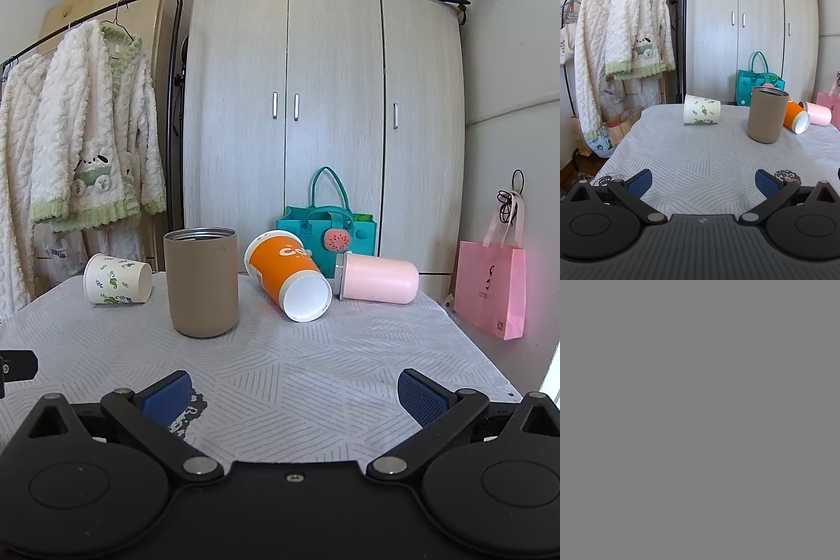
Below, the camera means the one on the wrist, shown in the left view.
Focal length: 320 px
- Is the breadth of the orange paper cup located at (288, 276) smaller than 12 cm? True or false?
- True.
- Longest visible extent of the pink tumbler located at (376, 278), in cm?
- 11.4 cm.
- Determine the physical width of the pink tumbler located at (376, 278). Use cm.
- 5.9 cm.
